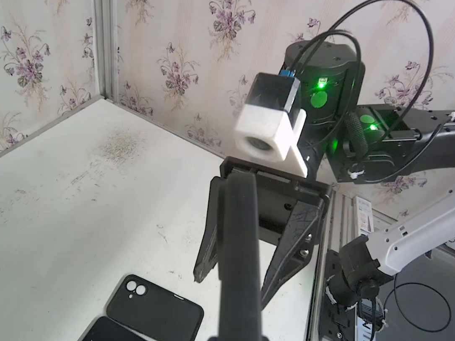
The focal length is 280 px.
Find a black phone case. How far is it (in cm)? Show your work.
Pixel: (165, 316)
Endpoints: (115, 293), (197, 331)
Apparent size = sqrt((197 - 115)**2 + (331 - 293)**2) = 90 px
Physical size ~ 15.1 cm
Depth = focal length * physical size / apparent size = 280 * 15.1 / 90 = 47.0 cm
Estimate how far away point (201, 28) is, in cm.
70.2
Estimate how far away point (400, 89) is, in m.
0.641
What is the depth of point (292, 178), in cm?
24.2
